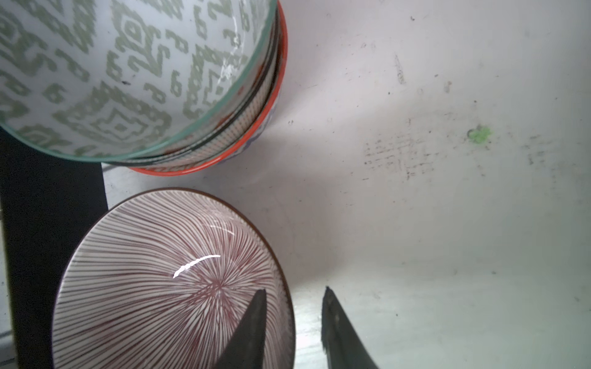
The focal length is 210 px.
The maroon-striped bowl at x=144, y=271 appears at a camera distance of 4.8 inches.
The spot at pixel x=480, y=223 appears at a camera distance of 5.2 inches.
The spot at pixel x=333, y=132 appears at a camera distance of 5.9 inches.
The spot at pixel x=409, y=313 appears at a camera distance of 5.2 inches.
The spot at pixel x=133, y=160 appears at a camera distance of 3.0 inches.
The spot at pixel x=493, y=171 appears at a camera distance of 5.3 inches.
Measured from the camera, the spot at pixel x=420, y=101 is 5.6 inches away.
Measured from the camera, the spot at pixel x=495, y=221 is 5.1 inches away.
